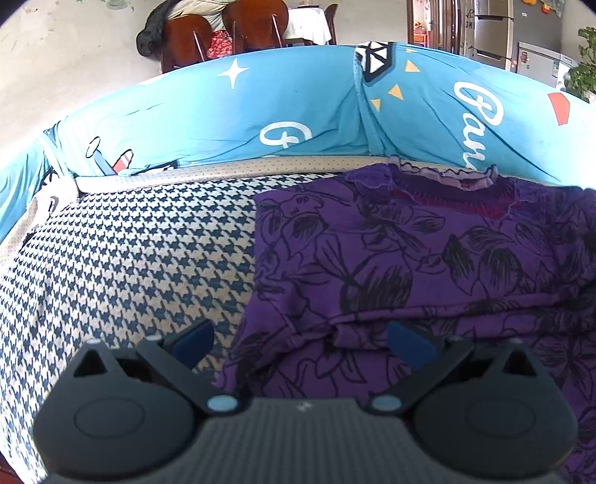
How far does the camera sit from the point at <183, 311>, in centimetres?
The camera is 24.6 centimetres from the point at <183, 311>.
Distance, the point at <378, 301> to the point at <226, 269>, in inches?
It comes to 6.1 inches.
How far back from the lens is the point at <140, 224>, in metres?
Maybe 0.342 metres.
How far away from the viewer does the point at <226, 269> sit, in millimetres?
The depth is 274 millimetres.
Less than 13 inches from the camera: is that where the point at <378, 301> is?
Yes.
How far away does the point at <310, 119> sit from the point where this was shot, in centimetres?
That's 36.0 centimetres.
